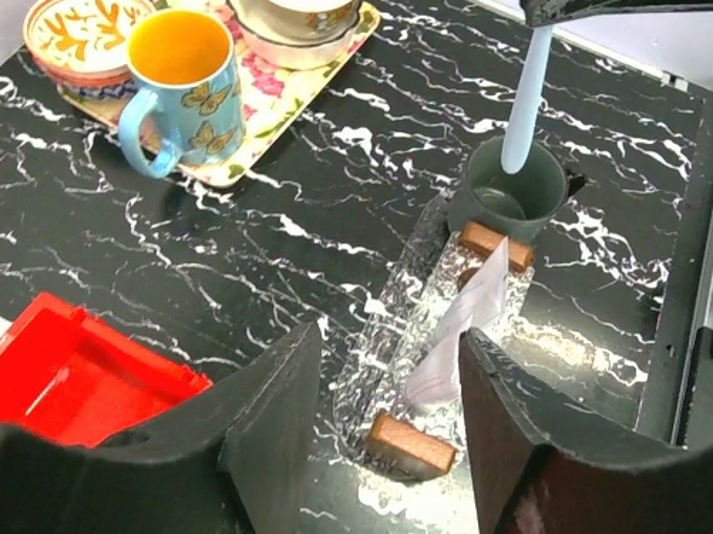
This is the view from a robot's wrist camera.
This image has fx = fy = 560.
What is the lateral distance, with direction, from the gripper tips to the dark grey cup?

right: 11.8 cm

The gripper must shift which way to line up with the blue butterfly mug, left or right?

left

What is the remaining forward travel for the fingers to reach the dark grey cup?

32.4 cm

Guess how far the blue butterfly mug is from the lens.

49.5 cm

